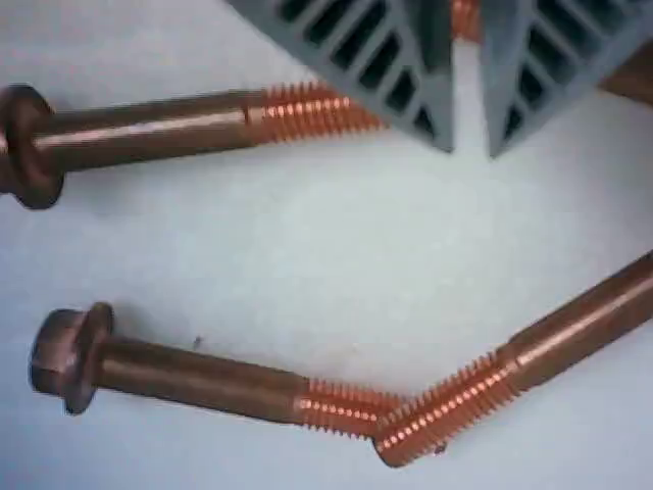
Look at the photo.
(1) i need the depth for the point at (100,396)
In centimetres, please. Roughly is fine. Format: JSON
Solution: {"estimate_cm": 15}
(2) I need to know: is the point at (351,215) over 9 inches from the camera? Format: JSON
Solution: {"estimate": false}
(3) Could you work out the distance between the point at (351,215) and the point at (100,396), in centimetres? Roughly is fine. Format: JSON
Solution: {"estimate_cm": 11}
